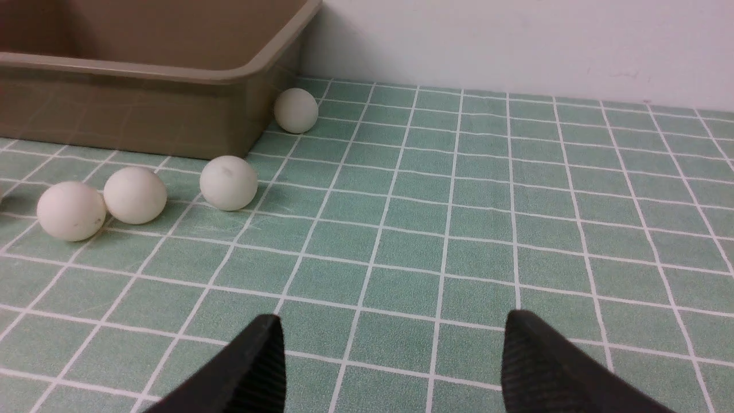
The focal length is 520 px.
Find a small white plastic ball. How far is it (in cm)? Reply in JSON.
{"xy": [136, 195], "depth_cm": 34.4}
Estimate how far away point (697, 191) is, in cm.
41.1
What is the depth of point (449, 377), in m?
0.27
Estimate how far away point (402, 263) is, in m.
0.34
